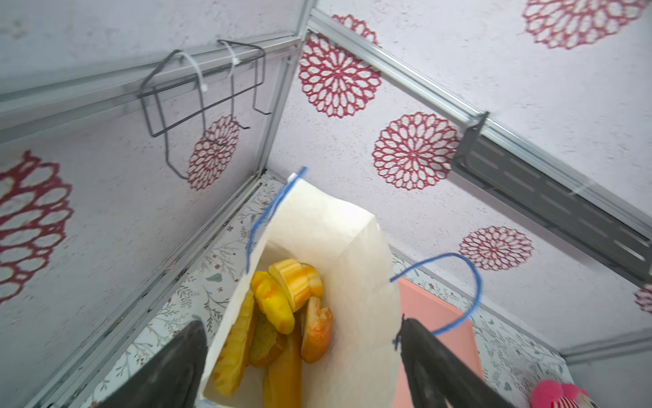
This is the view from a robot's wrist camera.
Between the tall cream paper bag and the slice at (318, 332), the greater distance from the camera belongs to the tall cream paper bag.
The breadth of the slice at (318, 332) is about 4.1 centimetres.
